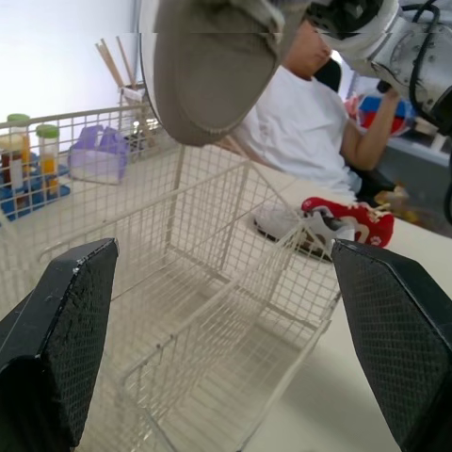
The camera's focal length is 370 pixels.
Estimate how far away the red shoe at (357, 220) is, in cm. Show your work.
True size ~ 15.7 cm
Edge pixels: (305, 200), (391, 234)
Size in pixels = sqrt((391 - 305)**2 + (234 - 200)**2) = 92 px
Depth = focal length * true size / size in pixels = 370 * 15.7 / 92 = 63.1 cm
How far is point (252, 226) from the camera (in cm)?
63.5
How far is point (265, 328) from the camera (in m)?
0.432
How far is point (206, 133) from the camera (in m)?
0.285
